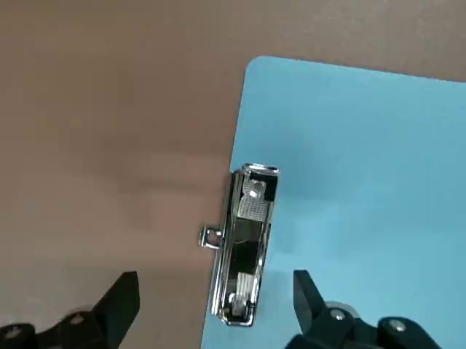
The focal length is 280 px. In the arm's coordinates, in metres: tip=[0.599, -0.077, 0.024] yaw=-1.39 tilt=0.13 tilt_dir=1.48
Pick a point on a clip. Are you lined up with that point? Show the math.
Clip: pixel (245, 243)
Spot straight below the gripper: (222, 265)
Offset right in the picture ~ 0.014 m
Offset up in the picture ~ 0.014 m
Picture right, in the arm's axes = (cos(yaw), sin(yaw)) = (cos(-1.39), sin(-1.39)) = (0.180, -0.984)
Picture up, in the arm's axes = (-sin(yaw), cos(yaw)) = (0.984, 0.180)
Move = offset right * picture right + offset up * picture up = 0.014 * (0.180, -0.984) + 0.014 * (0.984, 0.180) = (0.016, -0.011) m
New position = tip + move = (0.599, -0.077) + (0.016, -0.011) = (0.615, -0.088) m
Distance to move = sqrt(0.016**2 + (-0.011)**2) = 0.019 m
Lined up (within 0.02 m)? 0.019 < 0.02, so yes
